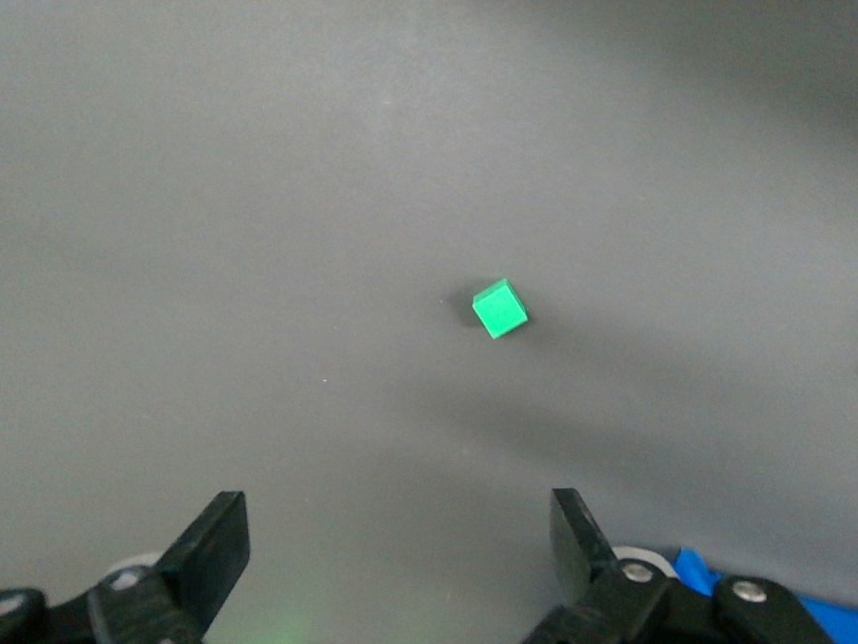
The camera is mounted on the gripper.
> Distance between end-effector fingertips and the green cube?
12.2 inches
